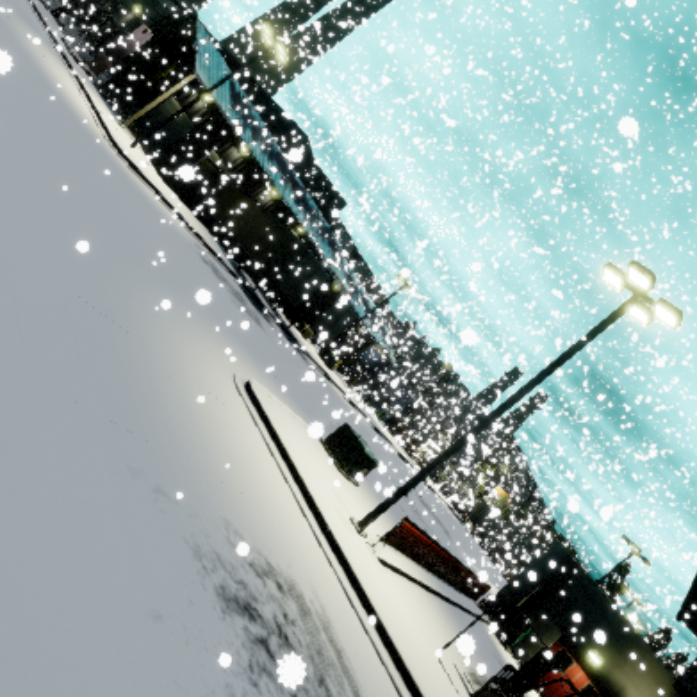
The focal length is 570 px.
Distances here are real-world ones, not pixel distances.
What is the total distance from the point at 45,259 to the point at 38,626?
6.60m

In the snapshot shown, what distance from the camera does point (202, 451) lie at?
9940mm

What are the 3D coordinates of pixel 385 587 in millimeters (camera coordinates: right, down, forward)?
(879, 5412, 13834)

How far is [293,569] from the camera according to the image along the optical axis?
1007 centimetres

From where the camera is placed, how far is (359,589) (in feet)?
39.6

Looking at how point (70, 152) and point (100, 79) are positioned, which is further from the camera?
point (100, 79)

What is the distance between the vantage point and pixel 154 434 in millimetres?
8643

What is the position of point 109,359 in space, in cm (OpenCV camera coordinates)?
(-368, 11, 904)

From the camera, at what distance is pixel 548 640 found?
27268 mm

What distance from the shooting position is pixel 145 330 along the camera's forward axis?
11.6 metres

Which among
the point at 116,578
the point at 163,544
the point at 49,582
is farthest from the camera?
the point at 163,544

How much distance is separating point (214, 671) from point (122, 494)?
2.08 metres

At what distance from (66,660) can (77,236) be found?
9339 millimetres

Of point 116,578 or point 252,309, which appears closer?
point 116,578

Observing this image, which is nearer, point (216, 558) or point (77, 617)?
point (77, 617)

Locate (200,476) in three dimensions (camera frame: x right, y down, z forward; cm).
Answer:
(-227, 191, 916)

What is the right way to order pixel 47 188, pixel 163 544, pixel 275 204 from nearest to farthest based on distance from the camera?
pixel 163 544
pixel 47 188
pixel 275 204

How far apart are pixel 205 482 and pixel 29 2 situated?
43.5 m

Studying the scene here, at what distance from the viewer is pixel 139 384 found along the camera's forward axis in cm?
946

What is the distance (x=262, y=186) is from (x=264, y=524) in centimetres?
4024

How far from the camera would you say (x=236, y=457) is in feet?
37.3

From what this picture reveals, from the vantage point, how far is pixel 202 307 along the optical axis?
1874 cm

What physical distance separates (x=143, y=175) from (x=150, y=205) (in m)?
3.95
